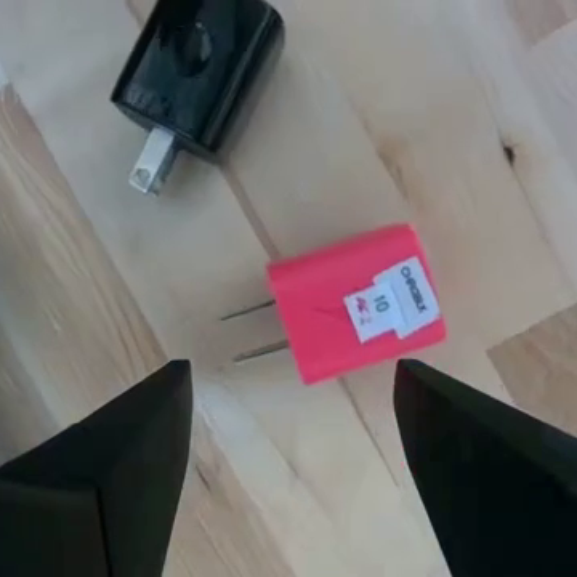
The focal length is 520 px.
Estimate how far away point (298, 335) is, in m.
0.130
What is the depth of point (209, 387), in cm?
16.6
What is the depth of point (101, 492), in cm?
5.8
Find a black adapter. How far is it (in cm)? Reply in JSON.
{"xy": [209, 42], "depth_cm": 12.6}
